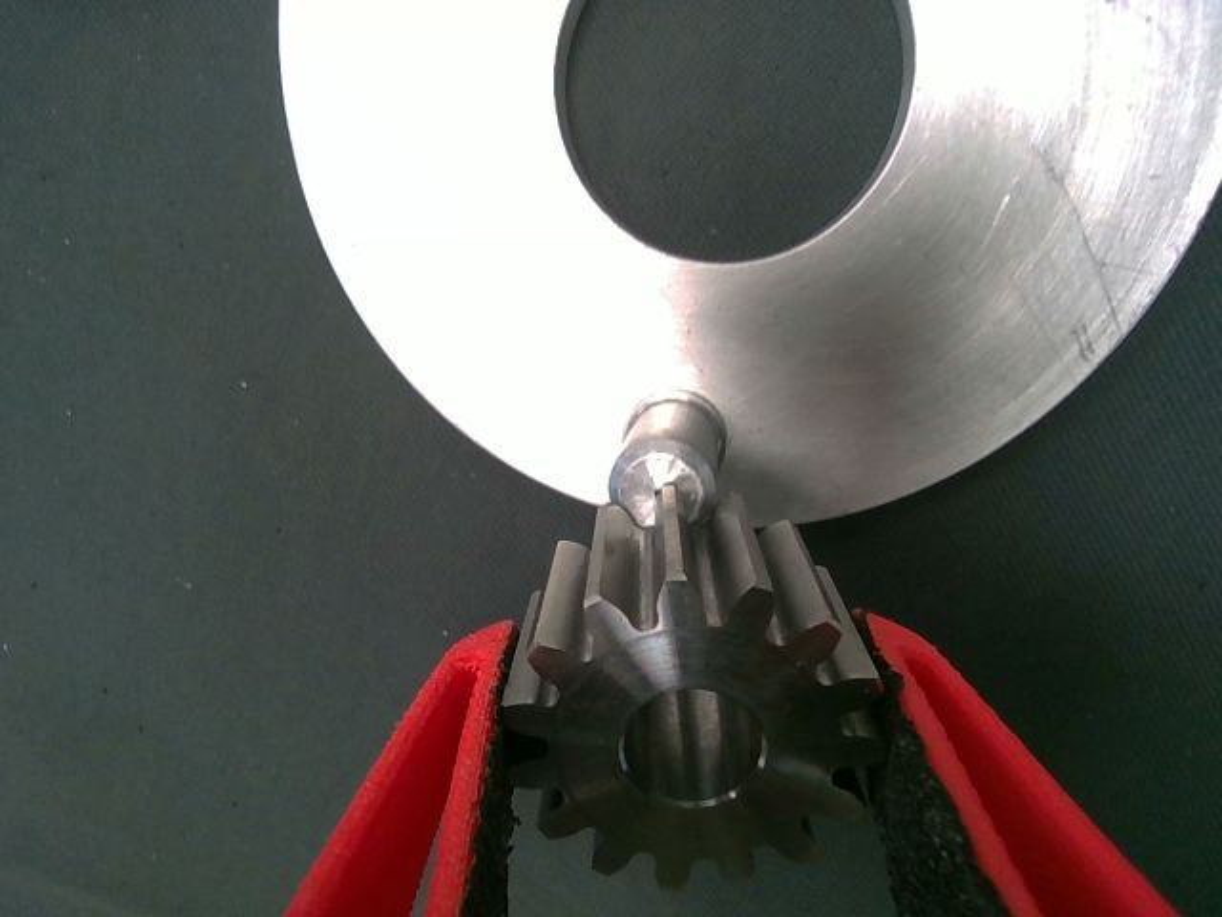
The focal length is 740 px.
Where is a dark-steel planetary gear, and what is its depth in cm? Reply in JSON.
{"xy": [694, 686], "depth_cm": 7.6}
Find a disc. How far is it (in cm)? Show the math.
Position in the image: (867, 358)
Opposite edges: (331, 260), (1177, 260)
Apparent span = 1177 - 331 = 846 px
True span: about 12.6 cm
Depth = focal length * true span / apparent span = 740 * 12.6 / 846 = 11.0 cm
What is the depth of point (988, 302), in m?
0.108
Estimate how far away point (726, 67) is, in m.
0.108
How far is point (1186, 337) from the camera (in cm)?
11.2
